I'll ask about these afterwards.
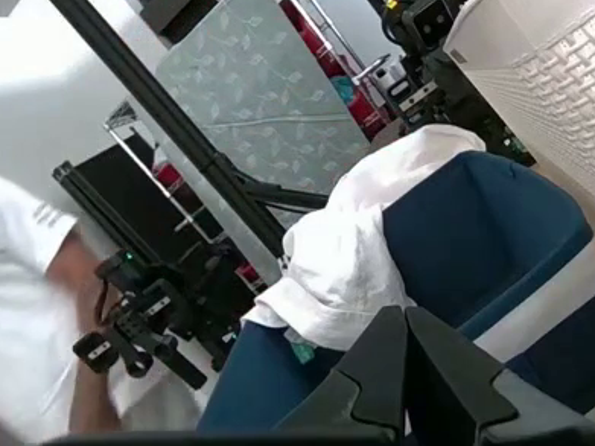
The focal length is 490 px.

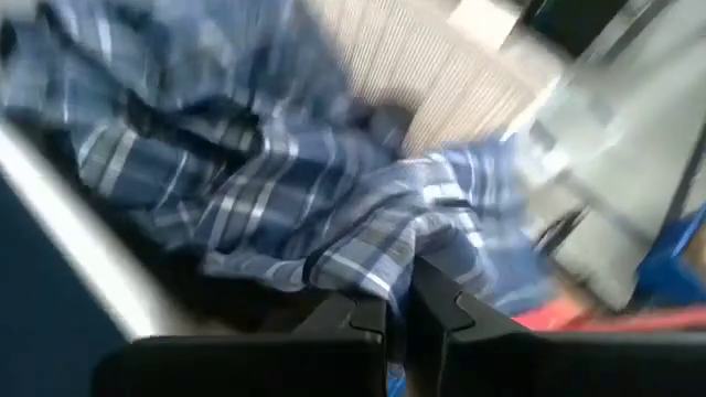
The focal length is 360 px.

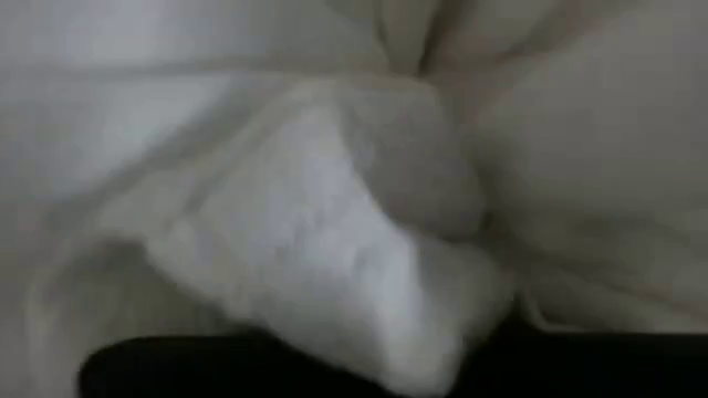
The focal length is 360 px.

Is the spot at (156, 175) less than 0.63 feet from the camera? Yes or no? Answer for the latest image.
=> Yes
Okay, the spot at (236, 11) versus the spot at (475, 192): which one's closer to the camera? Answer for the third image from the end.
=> Pretty sure it's the spot at (475, 192).
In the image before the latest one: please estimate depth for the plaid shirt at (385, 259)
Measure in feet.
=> Looks like 0.3 feet.
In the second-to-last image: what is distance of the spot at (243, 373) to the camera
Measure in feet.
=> I'd say 0.1 feet.
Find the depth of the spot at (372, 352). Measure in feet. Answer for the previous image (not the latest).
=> Somewhere near 0.1 feet.
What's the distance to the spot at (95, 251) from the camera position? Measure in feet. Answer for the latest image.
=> Roughly 0.3 feet.
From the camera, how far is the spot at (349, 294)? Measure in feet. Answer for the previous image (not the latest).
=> Around 0.2 feet.
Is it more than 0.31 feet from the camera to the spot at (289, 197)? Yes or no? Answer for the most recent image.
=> No
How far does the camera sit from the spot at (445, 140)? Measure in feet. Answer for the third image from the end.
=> Maybe 1.7 feet.
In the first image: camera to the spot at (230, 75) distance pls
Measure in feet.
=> It's 9.2 feet away.
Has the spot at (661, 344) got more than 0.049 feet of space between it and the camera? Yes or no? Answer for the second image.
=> Yes
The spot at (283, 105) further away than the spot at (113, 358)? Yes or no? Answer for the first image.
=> Yes
